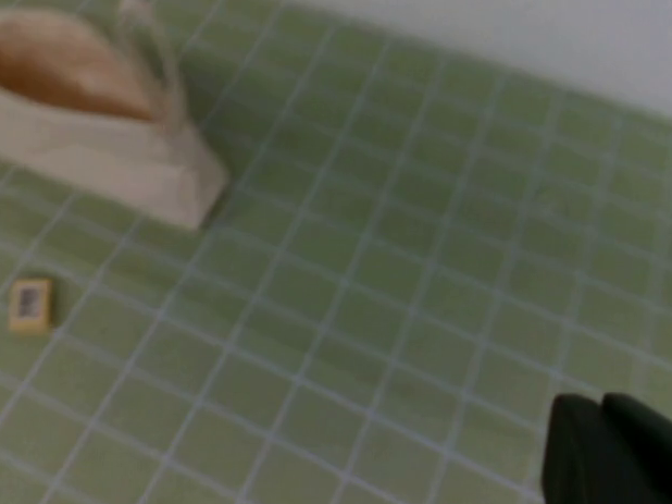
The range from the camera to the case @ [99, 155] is 16.3in.
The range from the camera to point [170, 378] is 15.7in.
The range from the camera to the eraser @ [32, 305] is 16.1in.
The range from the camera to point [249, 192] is 18.3in.
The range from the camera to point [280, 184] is 18.6in.
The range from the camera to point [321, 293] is 17.1in.
